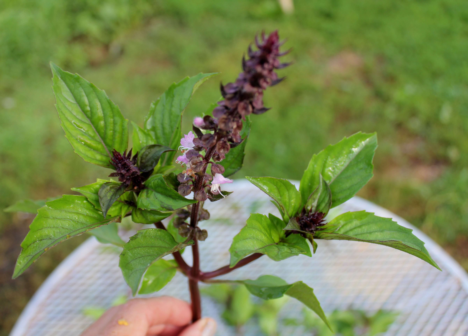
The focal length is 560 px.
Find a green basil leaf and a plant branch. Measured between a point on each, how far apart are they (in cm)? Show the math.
Green basil leaf: at (375, 233), depth ≈ 23.9 cm
Plant branch: at (195, 244), depth ≈ 25.6 cm
Offset across the image ≈ 7.9 cm
Depth offset = 25.6 - 23.9 = 1.7 cm
Total distance = sqrt(offset across the image^2 + depth offset^2) = sqrt(7.9^2 + 1.7^2) = 8.1 cm
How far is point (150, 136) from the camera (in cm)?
26.0
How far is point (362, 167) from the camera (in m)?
0.262
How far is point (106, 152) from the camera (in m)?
0.256
